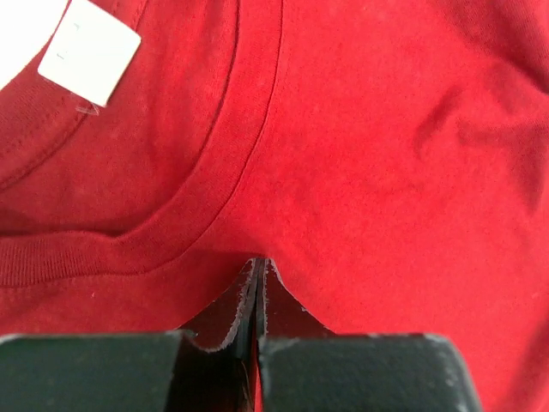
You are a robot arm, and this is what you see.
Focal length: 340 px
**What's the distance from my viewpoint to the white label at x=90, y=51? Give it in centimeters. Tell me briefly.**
In this image, the depth of the white label at x=90, y=51 is roughly 10.8 cm.

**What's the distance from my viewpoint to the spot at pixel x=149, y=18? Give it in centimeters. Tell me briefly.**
In this image, the depth of the spot at pixel x=149, y=18 is roughly 11.4 cm.

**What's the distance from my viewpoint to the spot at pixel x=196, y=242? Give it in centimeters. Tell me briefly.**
In this image, the depth of the spot at pixel x=196, y=242 is roughly 13.5 cm.

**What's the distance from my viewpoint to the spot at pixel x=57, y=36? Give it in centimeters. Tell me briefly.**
In this image, the depth of the spot at pixel x=57, y=36 is roughly 10.5 cm.

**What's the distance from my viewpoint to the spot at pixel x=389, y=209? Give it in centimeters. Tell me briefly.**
In this image, the depth of the spot at pixel x=389, y=209 is roughly 16.3 cm.

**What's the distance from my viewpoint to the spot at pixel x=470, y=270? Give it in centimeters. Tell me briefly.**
In this image, the depth of the spot at pixel x=470, y=270 is roughly 18.8 cm.

